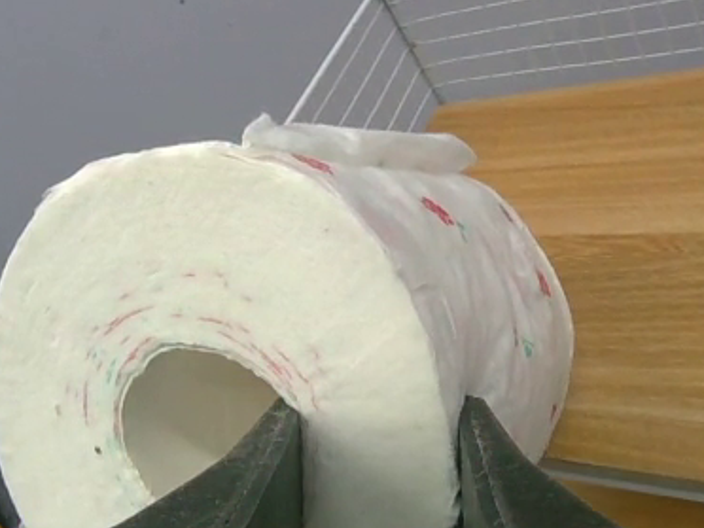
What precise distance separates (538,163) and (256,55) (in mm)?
246

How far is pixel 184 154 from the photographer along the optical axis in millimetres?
134

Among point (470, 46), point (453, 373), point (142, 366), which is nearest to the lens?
point (453, 373)

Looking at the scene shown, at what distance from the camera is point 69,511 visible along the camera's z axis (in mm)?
160

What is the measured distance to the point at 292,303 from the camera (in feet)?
0.422

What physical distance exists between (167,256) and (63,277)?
0.025 metres

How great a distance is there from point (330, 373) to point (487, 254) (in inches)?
1.97

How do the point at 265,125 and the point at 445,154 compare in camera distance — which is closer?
the point at 265,125

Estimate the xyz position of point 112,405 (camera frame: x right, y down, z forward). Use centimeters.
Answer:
(-4.7, 2.8, 15.0)

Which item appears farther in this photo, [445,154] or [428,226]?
[445,154]

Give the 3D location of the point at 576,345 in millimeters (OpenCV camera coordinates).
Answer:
(79, 28, 254)

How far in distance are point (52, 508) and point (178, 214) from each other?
7.5cm

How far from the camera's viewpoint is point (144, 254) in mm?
140

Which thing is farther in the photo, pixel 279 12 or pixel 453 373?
pixel 279 12

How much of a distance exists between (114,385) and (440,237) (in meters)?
0.070

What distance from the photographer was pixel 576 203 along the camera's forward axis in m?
0.301

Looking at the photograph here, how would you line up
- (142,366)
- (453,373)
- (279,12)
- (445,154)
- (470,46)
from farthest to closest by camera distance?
(279,12)
(470,46)
(445,154)
(142,366)
(453,373)

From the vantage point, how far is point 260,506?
99mm

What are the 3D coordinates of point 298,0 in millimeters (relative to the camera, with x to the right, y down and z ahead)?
(-33, -163, 479)

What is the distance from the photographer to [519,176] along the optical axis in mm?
331

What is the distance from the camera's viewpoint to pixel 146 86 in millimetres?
533

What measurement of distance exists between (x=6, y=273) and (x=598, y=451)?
6.74 inches

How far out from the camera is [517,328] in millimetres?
164
